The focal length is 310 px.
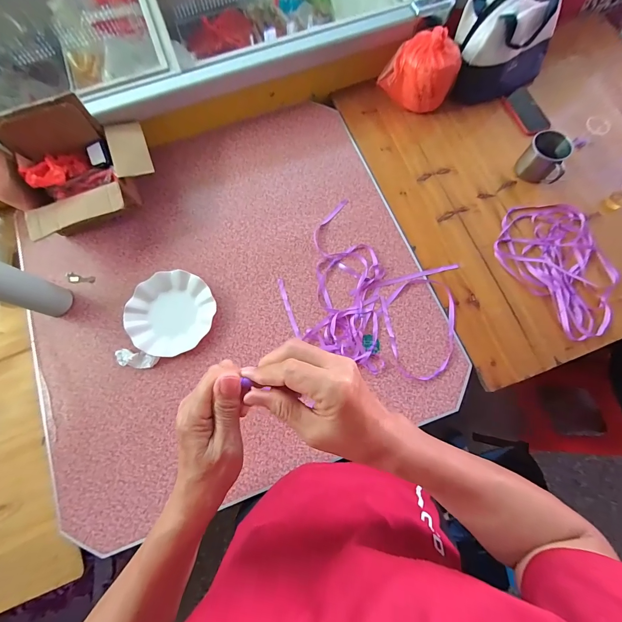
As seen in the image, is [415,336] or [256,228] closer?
[415,336]

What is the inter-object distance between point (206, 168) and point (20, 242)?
457 millimetres

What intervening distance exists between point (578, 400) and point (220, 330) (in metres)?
1.161

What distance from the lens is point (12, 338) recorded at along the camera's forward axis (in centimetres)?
74.8

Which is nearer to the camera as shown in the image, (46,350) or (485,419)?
(46,350)

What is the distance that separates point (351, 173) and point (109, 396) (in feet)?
2.402

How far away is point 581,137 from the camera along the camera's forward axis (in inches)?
30.54

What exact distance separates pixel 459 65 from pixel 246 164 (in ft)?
1.769

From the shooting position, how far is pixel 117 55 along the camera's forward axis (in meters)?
0.786

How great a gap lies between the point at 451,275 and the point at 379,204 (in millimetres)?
234

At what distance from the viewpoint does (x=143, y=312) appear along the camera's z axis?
666 mm

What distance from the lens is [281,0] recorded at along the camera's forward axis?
1.007m

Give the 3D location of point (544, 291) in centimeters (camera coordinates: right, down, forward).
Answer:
(50.4, -4.2, 66.7)

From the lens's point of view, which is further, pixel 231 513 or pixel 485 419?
pixel 485 419

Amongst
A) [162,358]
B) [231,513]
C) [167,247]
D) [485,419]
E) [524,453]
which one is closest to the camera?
[231,513]

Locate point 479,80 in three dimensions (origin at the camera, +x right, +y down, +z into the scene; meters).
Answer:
(0.415, -0.566, 0.759)

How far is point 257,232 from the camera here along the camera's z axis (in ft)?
2.365

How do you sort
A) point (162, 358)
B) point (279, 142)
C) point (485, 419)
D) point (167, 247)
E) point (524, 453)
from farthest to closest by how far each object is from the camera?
point (485, 419) → point (524, 453) → point (279, 142) → point (167, 247) → point (162, 358)

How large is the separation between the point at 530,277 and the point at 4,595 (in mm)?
1189

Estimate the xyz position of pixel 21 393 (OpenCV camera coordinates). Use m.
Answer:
(-0.692, 0.198, 0.739)

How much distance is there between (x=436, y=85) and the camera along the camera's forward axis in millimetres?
730

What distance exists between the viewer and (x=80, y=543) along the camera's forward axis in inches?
22.20

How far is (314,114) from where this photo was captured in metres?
0.798
